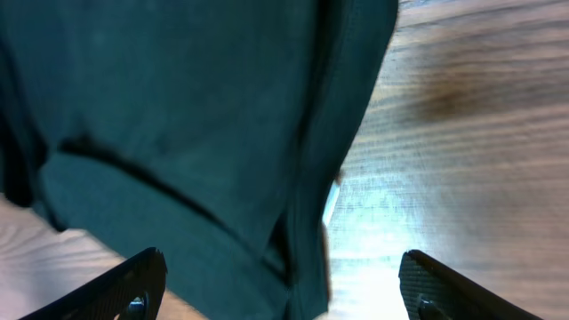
Is the black garment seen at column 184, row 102 sitting left or right of the fingertips? Answer in a sentence.
Aligning the TCP with the black garment requires a shift to the left.
Looking at the wrist feed, should the fingers be moved up or down to point at the black garment? Answer in a sentence.
To line up on the black garment, the camera view shows the gripper should go up.
How deep is the black garment relative to the fingertips, in the gripper's pointing direction? Answer in a sentence.
Projected onto the approach axis, the distance from the fingertips to the black garment comes to 9.0 cm.
